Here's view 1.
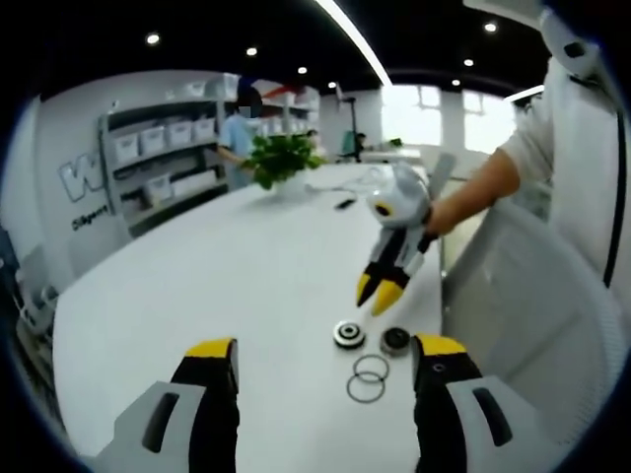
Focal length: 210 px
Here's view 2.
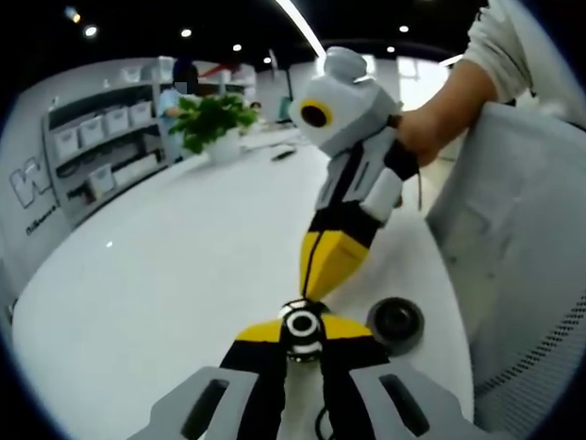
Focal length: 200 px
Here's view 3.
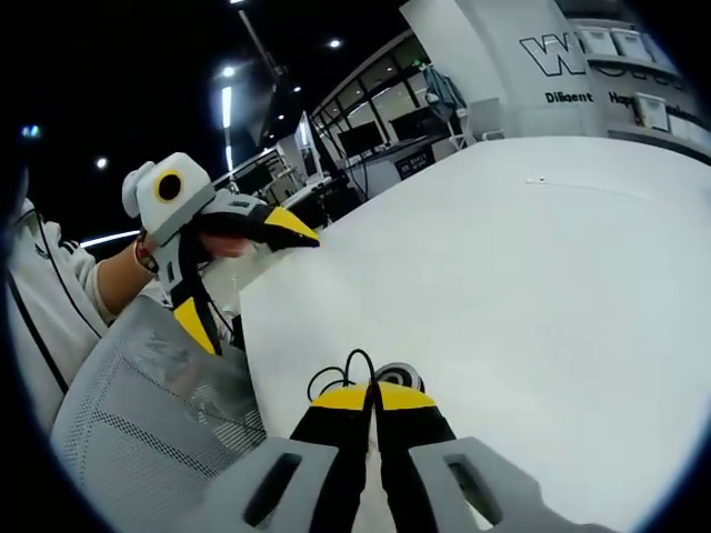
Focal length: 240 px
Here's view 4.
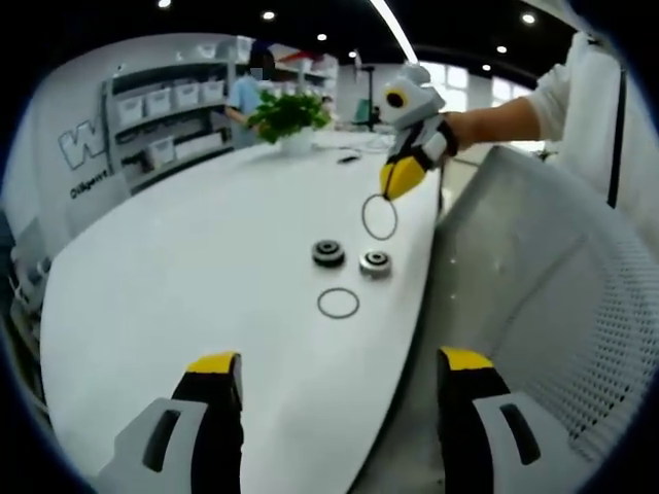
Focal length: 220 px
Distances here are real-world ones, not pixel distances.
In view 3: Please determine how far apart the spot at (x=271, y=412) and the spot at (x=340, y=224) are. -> 50.3 centimetres
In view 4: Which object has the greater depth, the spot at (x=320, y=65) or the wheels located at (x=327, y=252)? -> the spot at (x=320, y=65)
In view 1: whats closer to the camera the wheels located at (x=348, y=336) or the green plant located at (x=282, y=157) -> the wheels
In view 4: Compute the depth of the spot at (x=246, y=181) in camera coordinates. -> 60.1 centimetres
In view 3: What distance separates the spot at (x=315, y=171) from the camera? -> 74.3 centimetres
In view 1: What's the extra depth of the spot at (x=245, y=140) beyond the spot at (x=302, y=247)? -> 110.6 centimetres
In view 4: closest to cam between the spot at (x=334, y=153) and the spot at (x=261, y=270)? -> the spot at (x=261, y=270)
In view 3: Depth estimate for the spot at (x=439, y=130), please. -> 209.5 centimetres
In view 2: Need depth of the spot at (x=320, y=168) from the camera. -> 47.7 centimetres
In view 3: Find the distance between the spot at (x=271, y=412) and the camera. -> 19.9 centimetres
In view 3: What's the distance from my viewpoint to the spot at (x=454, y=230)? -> 33.7 centimetres
